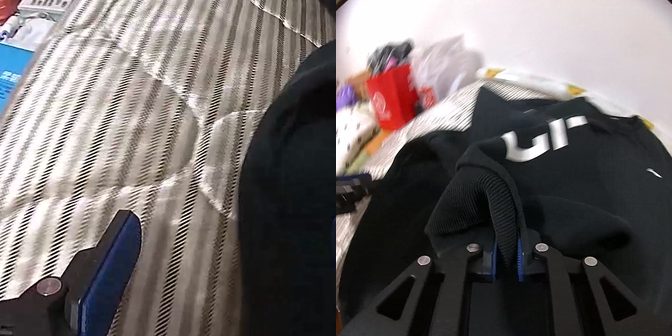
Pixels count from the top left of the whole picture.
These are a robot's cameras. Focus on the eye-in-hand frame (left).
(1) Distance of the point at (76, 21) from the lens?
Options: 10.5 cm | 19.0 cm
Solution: 19.0 cm
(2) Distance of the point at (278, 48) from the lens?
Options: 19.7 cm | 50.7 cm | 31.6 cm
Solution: 19.7 cm
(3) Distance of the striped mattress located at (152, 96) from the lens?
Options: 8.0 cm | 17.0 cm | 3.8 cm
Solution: 17.0 cm
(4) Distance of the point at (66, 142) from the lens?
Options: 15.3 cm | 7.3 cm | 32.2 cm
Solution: 15.3 cm
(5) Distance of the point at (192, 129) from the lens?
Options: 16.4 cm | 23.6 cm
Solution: 16.4 cm
